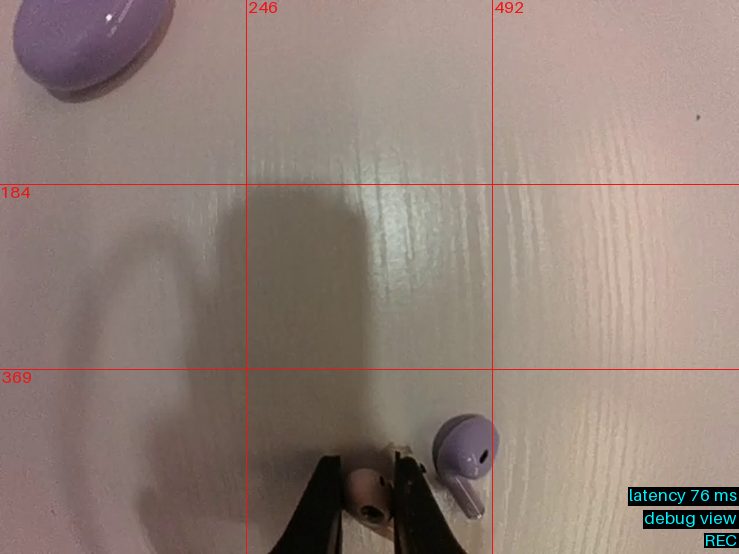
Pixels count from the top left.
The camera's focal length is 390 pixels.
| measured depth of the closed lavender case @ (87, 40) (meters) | 0.072 |
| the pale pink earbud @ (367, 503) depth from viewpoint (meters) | 0.081 |
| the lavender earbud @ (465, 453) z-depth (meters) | 0.088 |
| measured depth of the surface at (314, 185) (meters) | 0.090 |
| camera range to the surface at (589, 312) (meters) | 0.097 |
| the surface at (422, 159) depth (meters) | 0.091 |
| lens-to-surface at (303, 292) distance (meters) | 0.091 |
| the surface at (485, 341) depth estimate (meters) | 0.095 |
